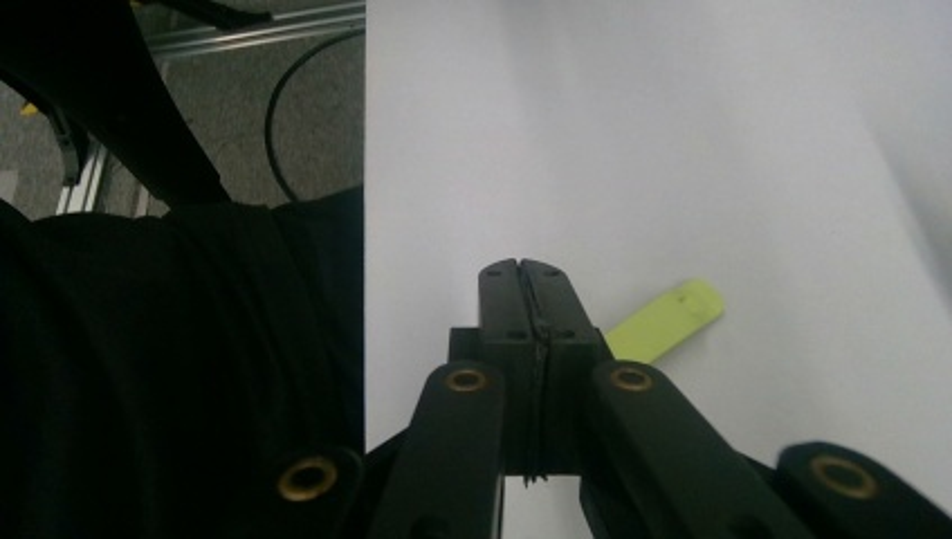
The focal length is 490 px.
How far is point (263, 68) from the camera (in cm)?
115.2
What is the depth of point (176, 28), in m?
1.205
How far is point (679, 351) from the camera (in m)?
0.138
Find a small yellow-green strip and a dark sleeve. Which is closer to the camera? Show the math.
Small yellow-green strip: at (667, 322), depth ≈ 13.1 cm
Dark sleeve: at (169, 362), depth ≈ 19.8 cm
Depths: 13.1 < 19.8
Closer: small yellow-green strip
